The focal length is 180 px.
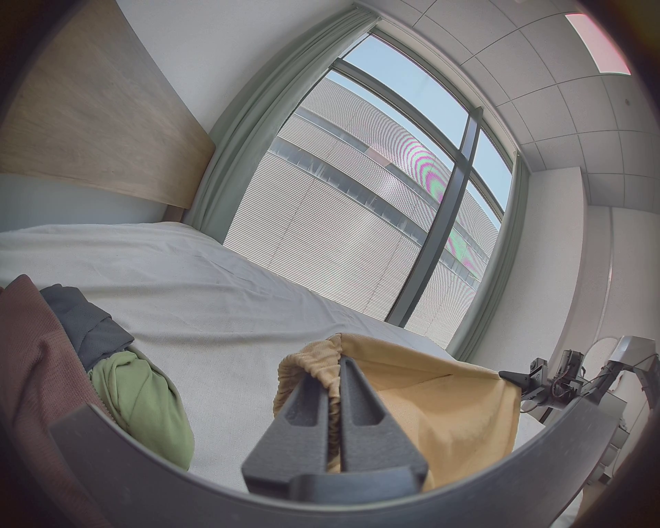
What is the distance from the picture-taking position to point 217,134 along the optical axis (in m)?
0.75

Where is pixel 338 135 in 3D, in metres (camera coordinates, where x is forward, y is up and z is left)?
(1.071, 0.898, -0.058)

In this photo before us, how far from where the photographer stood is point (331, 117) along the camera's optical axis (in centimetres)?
103.9

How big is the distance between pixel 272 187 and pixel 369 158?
71.4 cm

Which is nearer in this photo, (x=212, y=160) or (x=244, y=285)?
(x=244, y=285)

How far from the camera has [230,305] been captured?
0.39 metres

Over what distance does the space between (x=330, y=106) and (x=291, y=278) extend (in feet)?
4.14

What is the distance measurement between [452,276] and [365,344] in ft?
5.50

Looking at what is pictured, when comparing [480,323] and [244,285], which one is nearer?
[244,285]

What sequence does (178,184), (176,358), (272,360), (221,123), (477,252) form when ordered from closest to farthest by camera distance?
(176,358), (272,360), (178,184), (221,123), (477,252)

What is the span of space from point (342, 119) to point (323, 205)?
0.68m

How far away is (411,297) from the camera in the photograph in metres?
1.28

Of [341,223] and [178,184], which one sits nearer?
[178,184]

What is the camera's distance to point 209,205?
0.82 m

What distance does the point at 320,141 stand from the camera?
3.441 ft

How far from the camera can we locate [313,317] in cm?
62.6

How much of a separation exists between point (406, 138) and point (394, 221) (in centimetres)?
73.3

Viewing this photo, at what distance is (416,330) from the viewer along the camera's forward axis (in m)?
1.35

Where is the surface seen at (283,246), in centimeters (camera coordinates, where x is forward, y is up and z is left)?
(108.1, 11.3, 28.7)

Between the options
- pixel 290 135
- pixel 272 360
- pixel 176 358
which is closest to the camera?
pixel 176 358

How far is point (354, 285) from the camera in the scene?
1.25m

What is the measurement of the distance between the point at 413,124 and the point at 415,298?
1.47m

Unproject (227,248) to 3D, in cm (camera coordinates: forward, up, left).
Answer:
(87.1, 8.6, 55.0)
